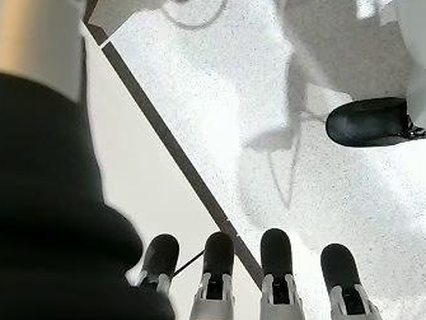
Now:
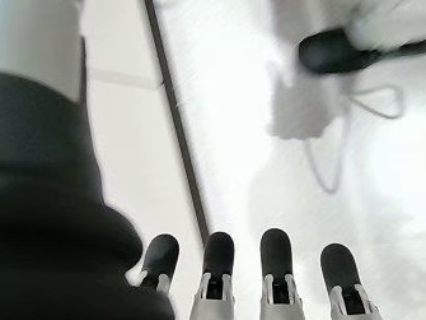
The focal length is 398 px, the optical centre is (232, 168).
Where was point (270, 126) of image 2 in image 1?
[343, 227]
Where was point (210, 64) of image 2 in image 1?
[258, 190]
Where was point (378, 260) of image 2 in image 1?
out of view
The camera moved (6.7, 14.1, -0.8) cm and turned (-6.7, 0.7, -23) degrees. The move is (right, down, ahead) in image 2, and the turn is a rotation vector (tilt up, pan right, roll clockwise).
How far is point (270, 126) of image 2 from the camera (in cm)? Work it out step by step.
Same point in image 1: (343, 227)
Lens distortion: small
Corrected for the turn = (343, 227) rotated by (6.7, -0.7, 23) degrees = (314, 218)
Shift in y = 218 - 126 = 92 px
Pixels from centre = 218 - 168 = 50 px
Depth = (focal length * move down - pixels from centre * move ahead) / shift = (398 * 14.1 - 50 * (-0.8)) / 92 = (5611.8 - (-40)) / 92 = 5651.8 / 92 = 61.4 cm
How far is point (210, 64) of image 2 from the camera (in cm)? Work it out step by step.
Same point in image 1: (258, 190)
Lens distortion: small
Corrected for the turn = (258, 190) rotated by (6.7, -0.7, 23) degrees = (252, 152)
Shift in y = 152 - 64 = 88 px
Pixels from centre = 152 - 168 = -16 px
Depth = (focal length * move down - pixels from centre * move ahead) / shift = (398 * 14.1 - (-16) * (-0.8)) / 88 = (5611.8 - 12.8) / 88 = 5599 / 88 = 63.6 cm
